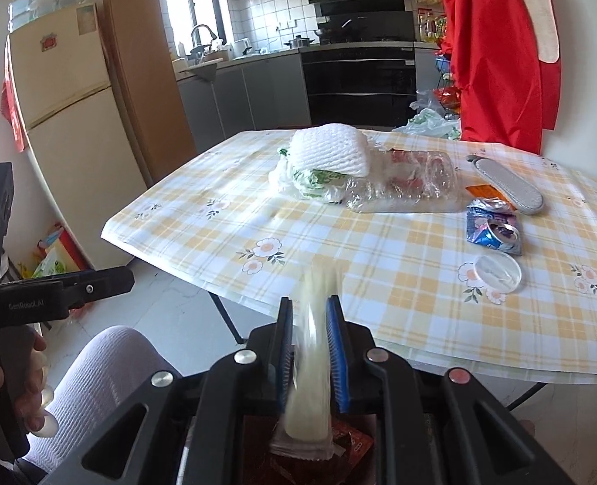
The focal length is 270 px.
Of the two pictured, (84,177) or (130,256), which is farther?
(130,256)

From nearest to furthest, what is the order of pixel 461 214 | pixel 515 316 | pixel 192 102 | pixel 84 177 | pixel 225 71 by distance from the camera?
pixel 515 316
pixel 461 214
pixel 84 177
pixel 192 102
pixel 225 71

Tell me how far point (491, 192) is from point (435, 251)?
0.191 m

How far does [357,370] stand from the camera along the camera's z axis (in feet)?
0.236

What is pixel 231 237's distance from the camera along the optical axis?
0.397 metres

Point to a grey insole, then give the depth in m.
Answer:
[507, 182], 0.355 m

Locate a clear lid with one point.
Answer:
[496, 272]

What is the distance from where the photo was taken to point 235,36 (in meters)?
2.215

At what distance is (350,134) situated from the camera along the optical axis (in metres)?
0.356

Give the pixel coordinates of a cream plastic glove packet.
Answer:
(310,378)

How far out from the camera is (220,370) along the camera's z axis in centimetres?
6.8

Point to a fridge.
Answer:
[67, 134]

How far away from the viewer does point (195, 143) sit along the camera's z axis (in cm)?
150.7

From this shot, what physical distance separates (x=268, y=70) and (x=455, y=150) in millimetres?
2019

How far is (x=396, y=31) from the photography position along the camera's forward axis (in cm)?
166.5

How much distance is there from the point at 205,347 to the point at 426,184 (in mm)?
805

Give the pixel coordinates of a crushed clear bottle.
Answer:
(402, 182)

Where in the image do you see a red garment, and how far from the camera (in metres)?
[499,48], 0.355 metres

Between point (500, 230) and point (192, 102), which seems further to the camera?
point (192, 102)

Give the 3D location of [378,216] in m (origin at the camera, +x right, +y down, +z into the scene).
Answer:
(0.116, -0.038, 0.379)

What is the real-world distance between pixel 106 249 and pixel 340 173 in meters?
1.249

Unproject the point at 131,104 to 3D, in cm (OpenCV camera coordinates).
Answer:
(-79.7, -64.8, 96.6)

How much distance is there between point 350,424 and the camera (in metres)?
0.379
